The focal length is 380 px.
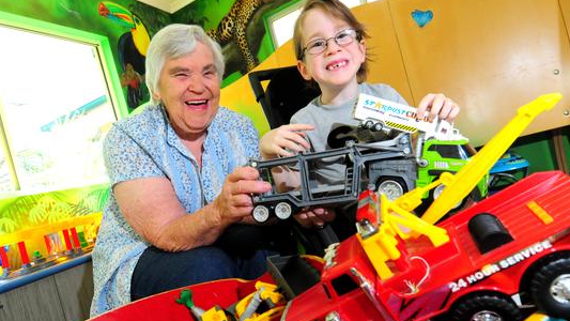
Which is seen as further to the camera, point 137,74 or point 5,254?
point 137,74

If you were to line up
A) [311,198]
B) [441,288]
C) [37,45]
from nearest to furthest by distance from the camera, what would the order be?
[441,288], [311,198], [37,45]

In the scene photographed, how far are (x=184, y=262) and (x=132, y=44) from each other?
3623mm

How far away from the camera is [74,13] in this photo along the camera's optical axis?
11.1ft

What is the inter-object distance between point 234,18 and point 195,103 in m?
3.07

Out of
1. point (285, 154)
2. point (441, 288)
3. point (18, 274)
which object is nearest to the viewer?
point (441, 288)

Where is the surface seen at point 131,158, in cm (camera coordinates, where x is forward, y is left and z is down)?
(109, 45, -1)

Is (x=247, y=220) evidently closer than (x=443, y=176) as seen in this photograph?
No

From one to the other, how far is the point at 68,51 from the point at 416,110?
3539 millimetres

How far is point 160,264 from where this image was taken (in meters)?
0.94

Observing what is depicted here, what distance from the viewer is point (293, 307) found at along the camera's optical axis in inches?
21.7

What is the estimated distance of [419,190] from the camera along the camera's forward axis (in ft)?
1.95

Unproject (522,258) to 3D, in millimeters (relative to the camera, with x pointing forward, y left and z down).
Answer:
(441, -268, 110)

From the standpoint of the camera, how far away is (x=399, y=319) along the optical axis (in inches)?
19.0

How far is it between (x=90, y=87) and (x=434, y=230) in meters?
3.74

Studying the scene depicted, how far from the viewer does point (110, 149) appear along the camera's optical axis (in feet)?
3.68

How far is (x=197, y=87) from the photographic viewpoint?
121 centimetres

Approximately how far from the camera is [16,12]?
2913mm

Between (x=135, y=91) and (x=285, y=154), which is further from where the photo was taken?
(x=135, y=91)

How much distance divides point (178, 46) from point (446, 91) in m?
1.65

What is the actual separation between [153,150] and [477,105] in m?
1.84

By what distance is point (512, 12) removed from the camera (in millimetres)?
2042

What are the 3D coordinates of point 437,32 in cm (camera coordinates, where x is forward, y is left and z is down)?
(219, -88, -74)
